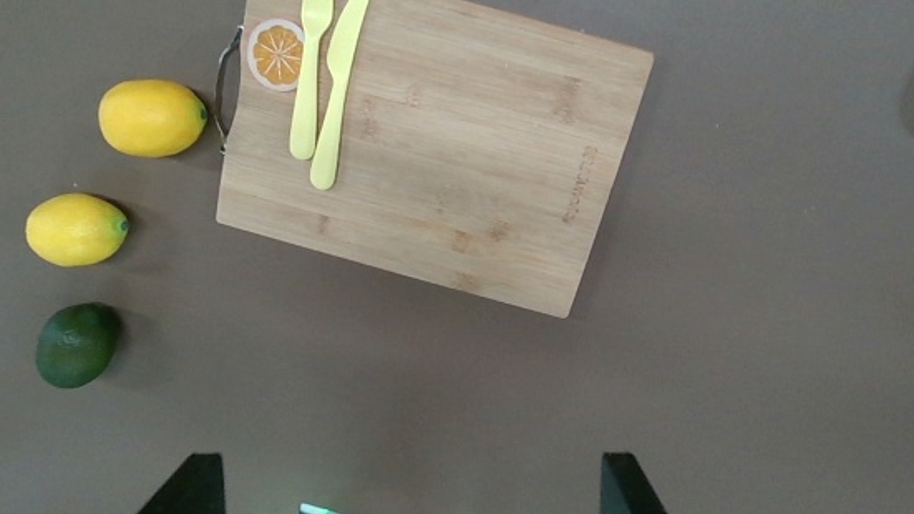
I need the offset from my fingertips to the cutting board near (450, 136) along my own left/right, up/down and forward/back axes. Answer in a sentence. Move the gripper 6 mm to the right, 102 mm up and 384 mm forward.
